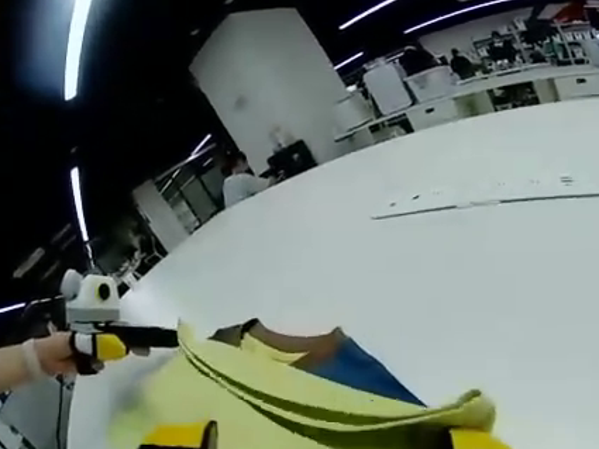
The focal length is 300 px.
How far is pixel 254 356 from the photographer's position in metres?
0.223

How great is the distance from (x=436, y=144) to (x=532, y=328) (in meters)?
0.544

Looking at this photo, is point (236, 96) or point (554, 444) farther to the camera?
point (236, 96)

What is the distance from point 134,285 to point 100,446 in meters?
1.277

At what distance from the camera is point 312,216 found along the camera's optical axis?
0.557 metres

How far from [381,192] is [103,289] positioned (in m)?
0.451

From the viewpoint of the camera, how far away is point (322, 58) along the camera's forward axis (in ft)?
10.132

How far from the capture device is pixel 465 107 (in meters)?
1.870

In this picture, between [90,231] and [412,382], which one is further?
[90,231]

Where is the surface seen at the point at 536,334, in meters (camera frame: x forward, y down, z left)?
(0.122, 0.055, -0.135)

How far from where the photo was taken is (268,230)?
65.3 centimetres

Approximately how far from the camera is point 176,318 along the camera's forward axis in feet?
1.616

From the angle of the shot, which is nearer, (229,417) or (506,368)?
(506,368)

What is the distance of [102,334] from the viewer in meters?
0.272

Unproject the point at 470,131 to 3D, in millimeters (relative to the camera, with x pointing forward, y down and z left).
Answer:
(563, -225, -365)

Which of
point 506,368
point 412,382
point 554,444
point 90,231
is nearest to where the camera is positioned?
point 554,444

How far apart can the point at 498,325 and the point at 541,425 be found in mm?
74

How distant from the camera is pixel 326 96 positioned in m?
2.964

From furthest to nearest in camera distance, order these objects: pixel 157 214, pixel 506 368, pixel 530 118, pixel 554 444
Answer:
pixel 157 214
pixel 530 118
pixel 506 368
pixel 554 444

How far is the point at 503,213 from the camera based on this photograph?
0.242 metres

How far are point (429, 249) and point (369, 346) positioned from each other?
0.116 m

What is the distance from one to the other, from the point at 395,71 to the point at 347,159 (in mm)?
1503

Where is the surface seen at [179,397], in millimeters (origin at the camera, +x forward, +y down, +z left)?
(235, 160, 120)
